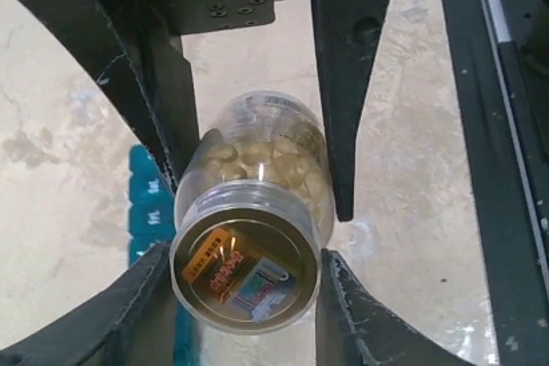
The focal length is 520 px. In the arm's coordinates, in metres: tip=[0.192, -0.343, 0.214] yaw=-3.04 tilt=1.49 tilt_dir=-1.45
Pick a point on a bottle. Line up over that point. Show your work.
Bottle: at (255, 217)
Where the gripper would land: (248, 263)
Offset right in the picture ≈ 0.008 m
Offset up in the picture ≈ -0.001 m
Picture right, in the arm's axes = (cos(yaw), sin(yaw)) = (cos(-3.04), sin(-3.04)) = (-0.995, -0.101)
Picture up, in the arm's axes = (-sin(yaw), cos(yaw)) = (0.101, -0.995)
Move = offset right × picture right + offset up × picture up = 0.008 × (-0.995, -0.101) + (-0.001) × (0.101, -0.995) = (-0.008, 0.000) m
New position = tip + move = (0.192, -0.343) + (-0.008, 0.000) = (0.184, -0.343) m
Length of the move = √((-0.008)² + 0.000²) = 0.008 m
Lined up to begin with (within 0.02 m)? 0.008 < 0.02, so yes
